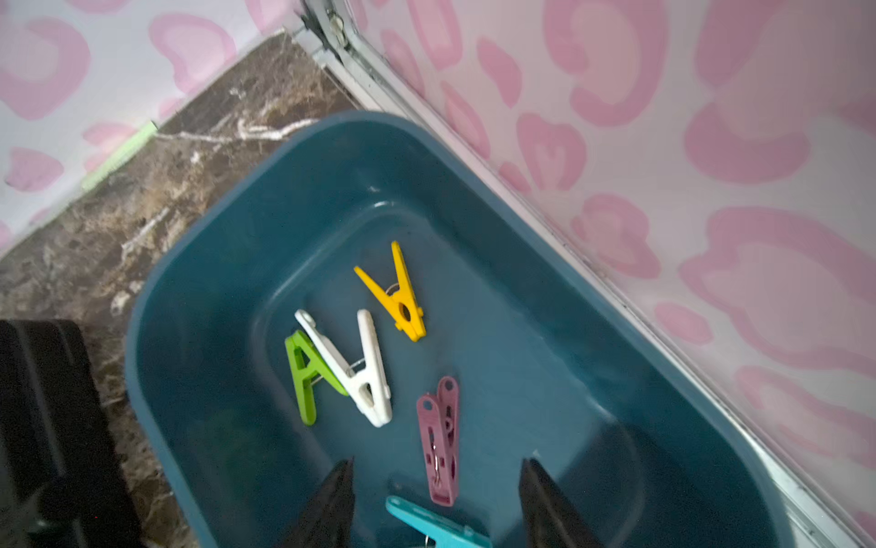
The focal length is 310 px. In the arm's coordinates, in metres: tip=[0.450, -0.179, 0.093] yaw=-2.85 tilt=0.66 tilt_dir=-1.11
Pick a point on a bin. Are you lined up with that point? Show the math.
Bin: pixel (199, 247)
Spot straight below the gripper: (454, 401)
Gap right in the image ≈ -0.115 m
Gap up in the image ≈ 0.070 m
Image right, in the arm's axes = (cos(yaw), sin(yaw)) = (cos(-2.85), sin(-2.85)) = (-0.958, -0.287)
Image up, in the arm's axes = (-sin(yaw), cos(yaw)) = (0.287, -0.958)
Move = gap right · image right + gap up · image up = -0.115 · (-0.958, -0.287) + 0.070 · (0.287, -0.958) = (0.130, -0.034) m
Goal = tip + move = (0.450, -0.179) + (0.130, -0.034) = (0.580, -0.213) m
Distance to move = √(0.130² + (-0.034)²) = 0.134 m
Lined up (within 0.02 m)? 0.134 ≥ 0.02, so no
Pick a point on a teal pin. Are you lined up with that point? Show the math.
Teal pin: pixel (436, 524)
Spot straight below the gripper: (454, 401)
Gap right in the image ≈ -0.008 m
Gap up in the image ≈ -0.051 m
Image right, in the arm's axes = (cos(yaw), sin(yaw)) = (cos(-2.85), sin(-2.85)) = (-0.958, -0.287)
Image up, in the arm's axes = (-sin(yaw), cos(yaw)) = (0.287, -0.958)
Move = gap right · image right + gap up · image up = -0.008 · (-0.958, -0.287) + (-0.051) · (0.287, -0.958) = (-0.007, 0.051) m
Goal = tip + move = (0.450, -0.179) + (-0.007, 0.051) = (0.443, -0.128) m
Distance to move = √((-0.007)² + 0.051²) = 0.051 m
Lined up (within 0.02 m)? 0.051 ≥ 0.02, so no
